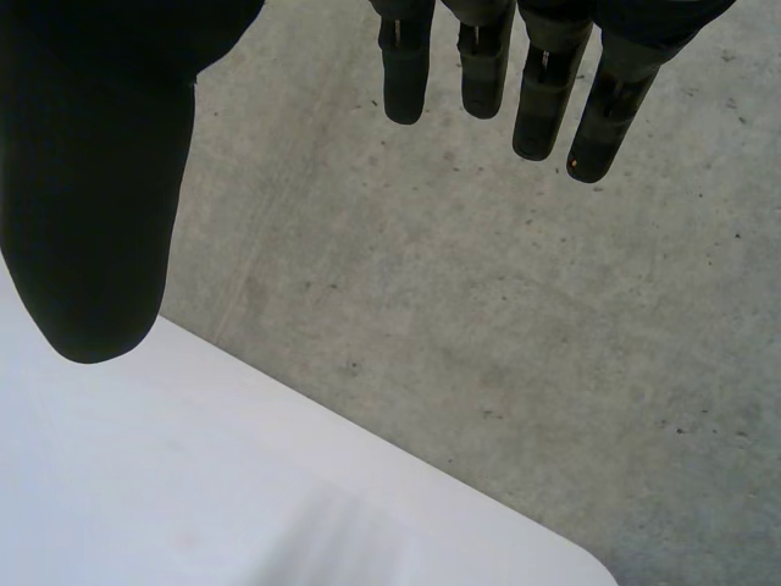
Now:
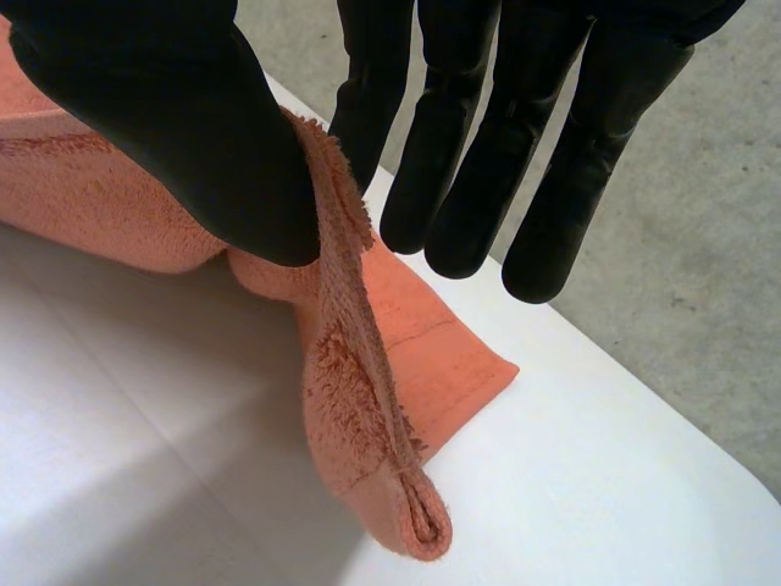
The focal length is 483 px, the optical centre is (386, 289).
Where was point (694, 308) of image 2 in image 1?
[501, 416]
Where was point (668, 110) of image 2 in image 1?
[437, 260]
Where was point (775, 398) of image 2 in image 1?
[580, 477]
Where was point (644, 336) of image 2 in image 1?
[471, 449]
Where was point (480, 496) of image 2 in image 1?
out of view
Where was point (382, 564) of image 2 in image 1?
out of view
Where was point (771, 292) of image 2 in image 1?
[551, 391]
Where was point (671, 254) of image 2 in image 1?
[472, 375]
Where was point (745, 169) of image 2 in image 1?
[504, 298]
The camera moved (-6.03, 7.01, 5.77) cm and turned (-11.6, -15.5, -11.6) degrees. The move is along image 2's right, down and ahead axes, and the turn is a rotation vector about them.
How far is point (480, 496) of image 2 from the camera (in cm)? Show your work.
Match in image 1: out of view, so can't triangulate
Depth by eye ≈ 28.5 cm
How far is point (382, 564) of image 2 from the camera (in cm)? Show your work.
Match in image 1: out of view, so can't triangulate
Depth by eye ≈ 21.7 cm
